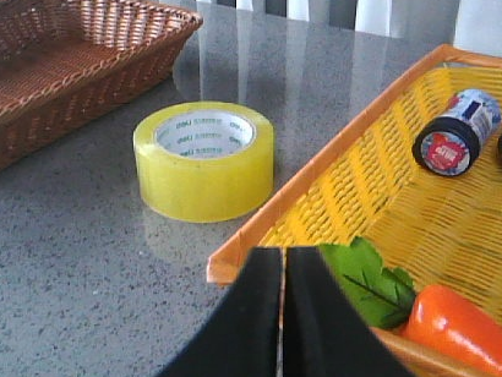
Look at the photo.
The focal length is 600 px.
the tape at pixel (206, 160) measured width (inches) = 4.2
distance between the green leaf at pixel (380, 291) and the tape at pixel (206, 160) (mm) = 171
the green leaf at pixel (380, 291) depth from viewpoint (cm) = 33.4
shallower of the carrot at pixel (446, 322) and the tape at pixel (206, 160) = carrot
